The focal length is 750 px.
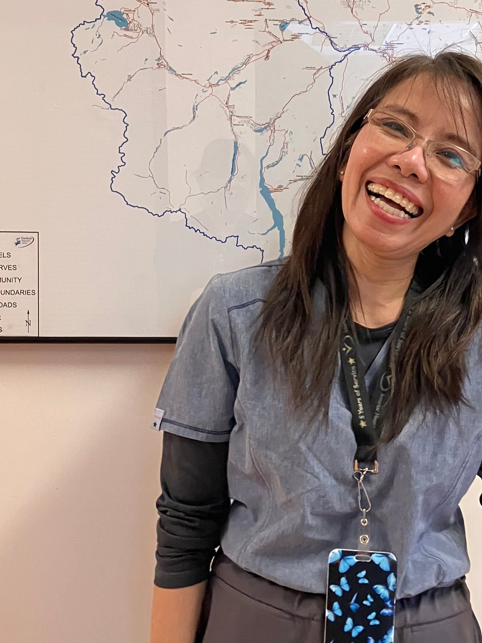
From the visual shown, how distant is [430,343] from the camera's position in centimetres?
99

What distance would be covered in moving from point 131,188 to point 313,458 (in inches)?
23.8

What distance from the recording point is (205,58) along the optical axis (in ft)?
4.21

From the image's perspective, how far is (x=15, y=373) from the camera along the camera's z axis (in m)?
1.39

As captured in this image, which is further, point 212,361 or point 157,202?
point 157,202

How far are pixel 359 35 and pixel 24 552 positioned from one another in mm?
1108

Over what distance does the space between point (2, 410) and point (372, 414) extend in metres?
0.73

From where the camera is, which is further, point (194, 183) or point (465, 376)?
point (194, 183)

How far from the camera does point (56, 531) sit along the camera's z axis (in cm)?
141

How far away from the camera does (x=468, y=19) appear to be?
1.26m

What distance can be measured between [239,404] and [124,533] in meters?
0.53

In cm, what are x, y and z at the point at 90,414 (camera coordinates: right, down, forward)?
(-27, 17, 139)

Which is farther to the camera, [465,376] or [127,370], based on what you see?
[127,370]

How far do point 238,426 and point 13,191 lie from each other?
0.62 m

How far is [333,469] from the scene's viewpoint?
97cm

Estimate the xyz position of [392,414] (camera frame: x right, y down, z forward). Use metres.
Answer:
(0.20, 0.12, 0.98)

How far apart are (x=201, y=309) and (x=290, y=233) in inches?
12.8

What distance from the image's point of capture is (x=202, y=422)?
1027 mm

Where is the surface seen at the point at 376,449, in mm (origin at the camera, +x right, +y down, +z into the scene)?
(178, 167, 977)

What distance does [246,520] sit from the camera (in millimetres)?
1042

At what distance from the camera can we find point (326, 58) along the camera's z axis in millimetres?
1276
